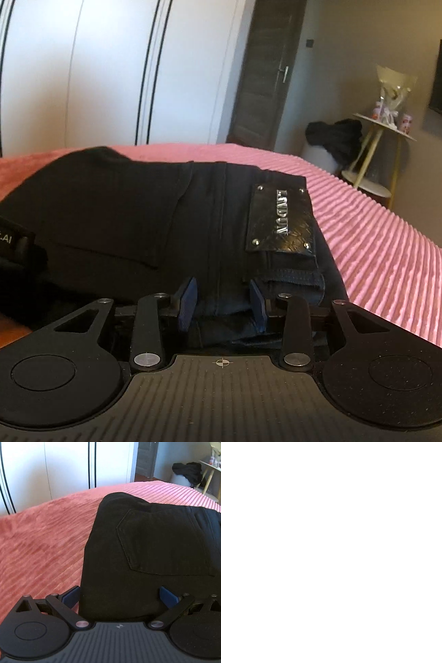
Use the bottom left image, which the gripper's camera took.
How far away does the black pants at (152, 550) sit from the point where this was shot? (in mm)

173 millimetres

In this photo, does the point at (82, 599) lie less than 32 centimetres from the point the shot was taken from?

yes

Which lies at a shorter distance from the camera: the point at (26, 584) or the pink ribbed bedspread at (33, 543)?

the point at (26, 584)

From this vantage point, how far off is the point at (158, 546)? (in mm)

177 millimetres

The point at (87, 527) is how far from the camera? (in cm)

26.3 centimetres

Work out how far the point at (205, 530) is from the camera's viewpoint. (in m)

0.191 metres

